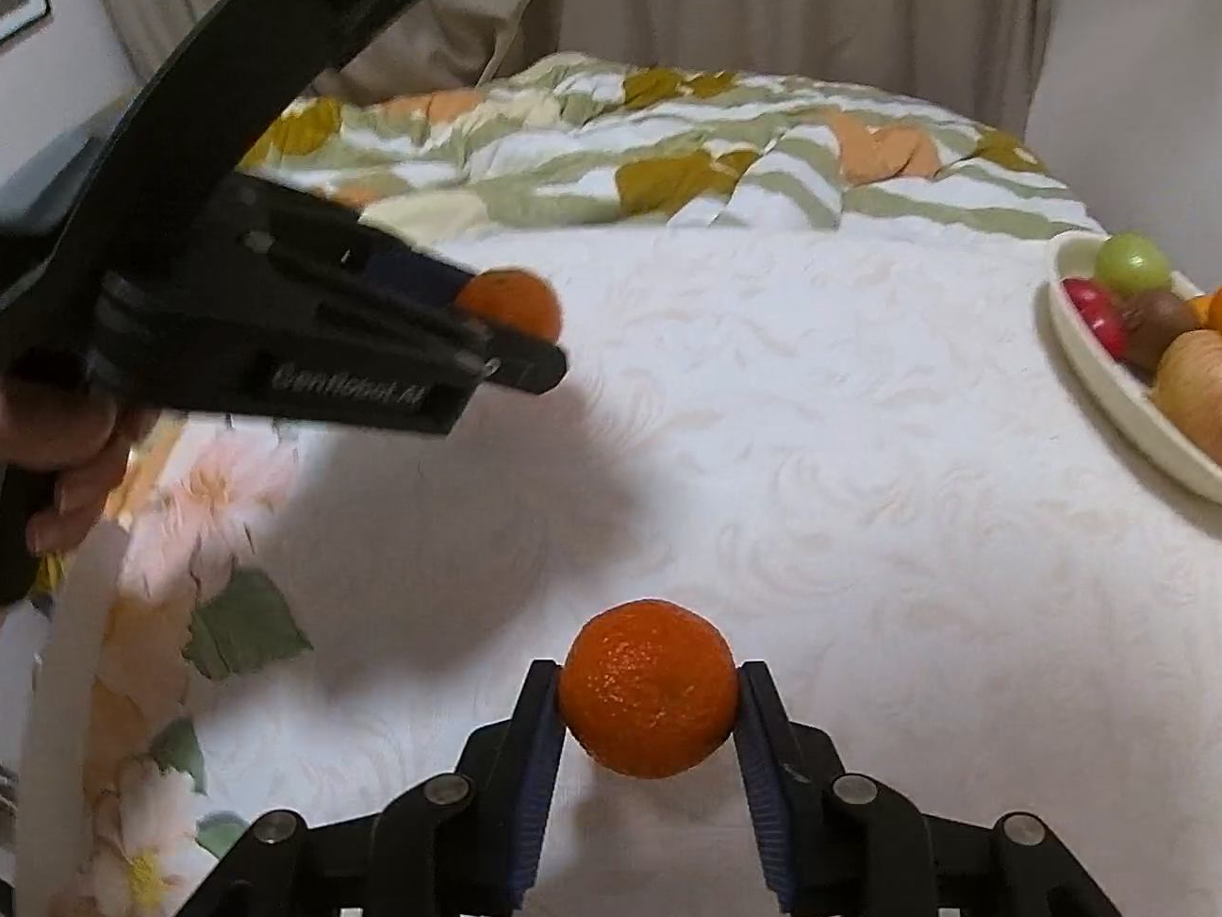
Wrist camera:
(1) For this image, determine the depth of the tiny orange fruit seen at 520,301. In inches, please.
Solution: 6.6 in
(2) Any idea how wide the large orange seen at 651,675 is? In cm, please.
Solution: 3.3 cm
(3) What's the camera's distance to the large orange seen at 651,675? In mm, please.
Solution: 101 mm
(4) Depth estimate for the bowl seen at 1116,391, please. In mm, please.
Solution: 182 mm
